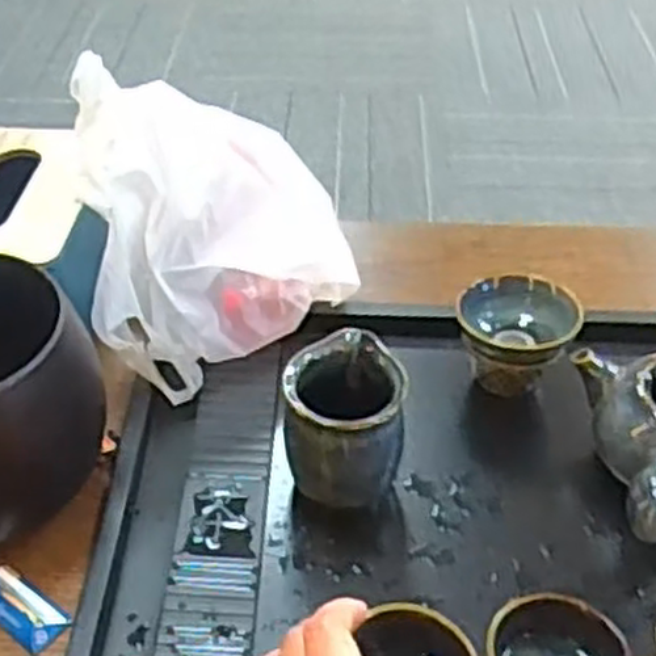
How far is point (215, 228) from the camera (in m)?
0.582
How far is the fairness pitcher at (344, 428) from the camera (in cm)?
56.7
